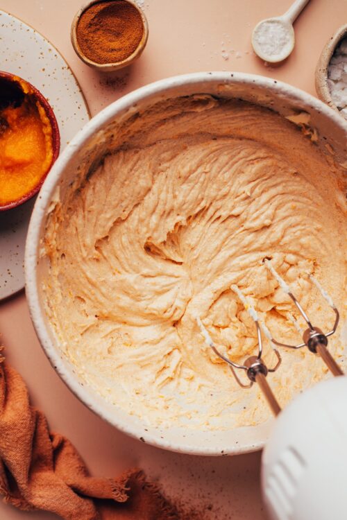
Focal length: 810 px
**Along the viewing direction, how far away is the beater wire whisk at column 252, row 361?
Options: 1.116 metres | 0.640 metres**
0.640 metres

